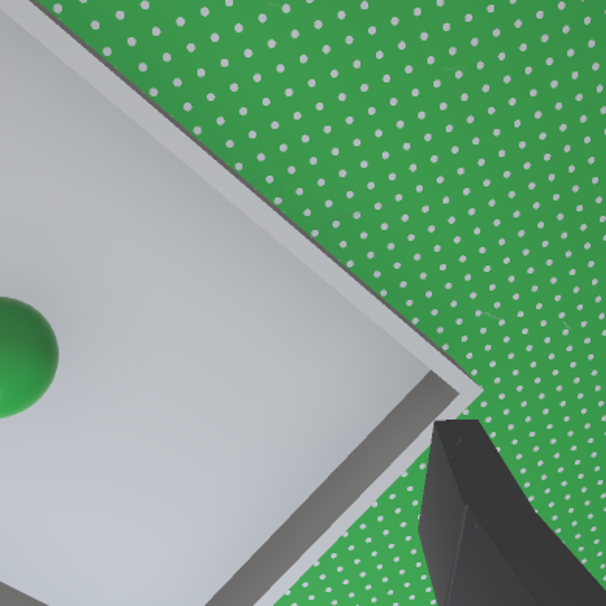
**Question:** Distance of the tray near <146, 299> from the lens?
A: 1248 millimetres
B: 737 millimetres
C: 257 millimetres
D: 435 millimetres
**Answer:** C

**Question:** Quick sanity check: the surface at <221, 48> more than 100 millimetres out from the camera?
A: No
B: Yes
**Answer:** B

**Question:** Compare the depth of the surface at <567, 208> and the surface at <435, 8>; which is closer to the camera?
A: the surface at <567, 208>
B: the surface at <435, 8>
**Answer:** B

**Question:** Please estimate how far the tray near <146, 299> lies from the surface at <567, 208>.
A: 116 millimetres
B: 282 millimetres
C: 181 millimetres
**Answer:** C

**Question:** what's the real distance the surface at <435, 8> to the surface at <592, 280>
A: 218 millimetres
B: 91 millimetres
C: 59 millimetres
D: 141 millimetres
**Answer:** D

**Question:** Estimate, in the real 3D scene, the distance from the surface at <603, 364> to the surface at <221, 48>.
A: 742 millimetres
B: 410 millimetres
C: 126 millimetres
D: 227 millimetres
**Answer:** D

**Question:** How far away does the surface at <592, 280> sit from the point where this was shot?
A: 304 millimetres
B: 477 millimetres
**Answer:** A

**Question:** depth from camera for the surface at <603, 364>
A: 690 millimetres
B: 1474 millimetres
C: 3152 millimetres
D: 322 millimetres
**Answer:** D

